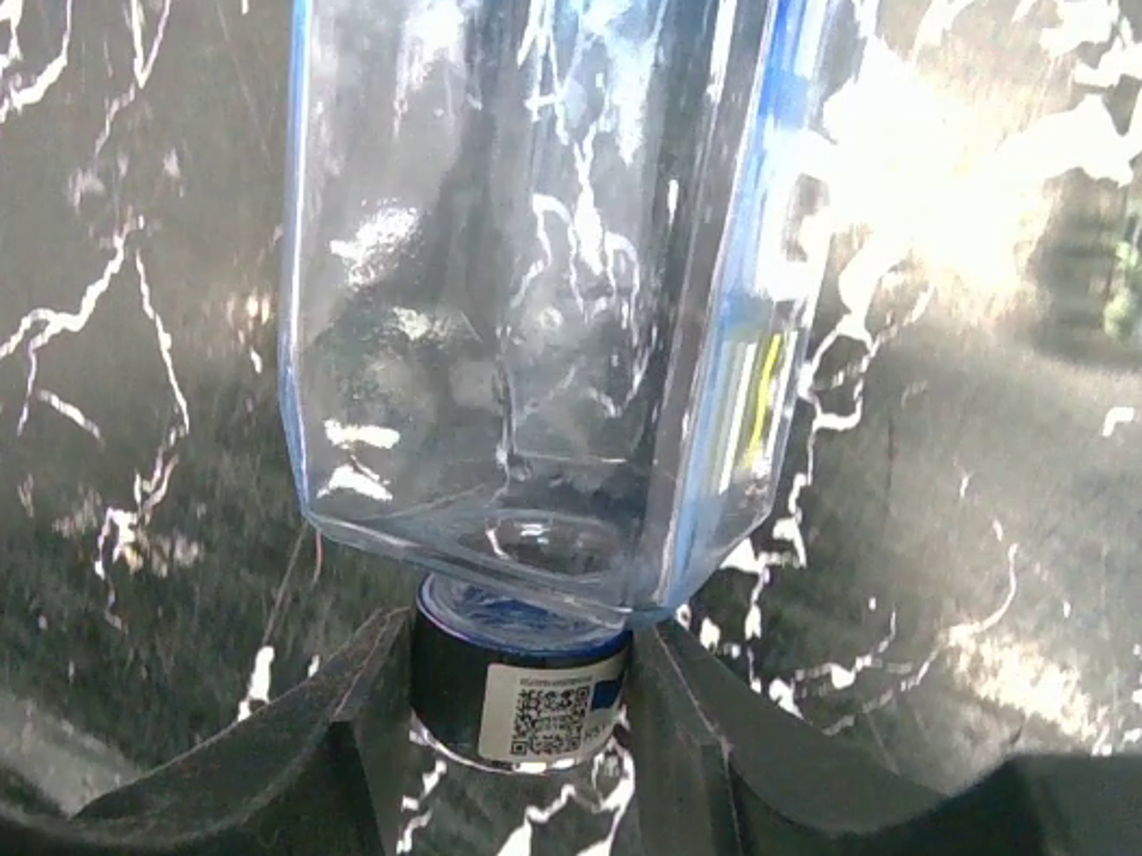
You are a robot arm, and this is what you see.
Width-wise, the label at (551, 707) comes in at 2cm.
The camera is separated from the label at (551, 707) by 13cm.
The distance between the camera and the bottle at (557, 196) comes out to 11cm.
